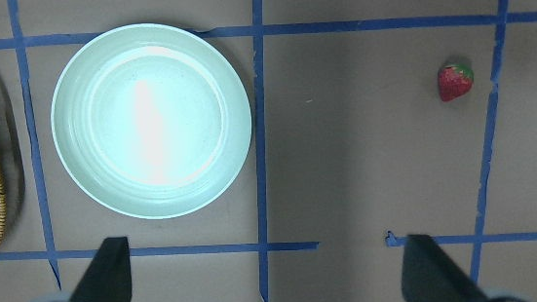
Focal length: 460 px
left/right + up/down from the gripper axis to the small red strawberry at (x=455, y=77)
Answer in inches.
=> Go 7.6 inches right and 1.5 inches up.
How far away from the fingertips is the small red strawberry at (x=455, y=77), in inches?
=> Estimated at 13.9 inches.
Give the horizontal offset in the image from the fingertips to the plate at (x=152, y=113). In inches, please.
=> 3.9 inches left, approximately.
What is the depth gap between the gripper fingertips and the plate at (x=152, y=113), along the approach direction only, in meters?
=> Estimated 0.310 meters.
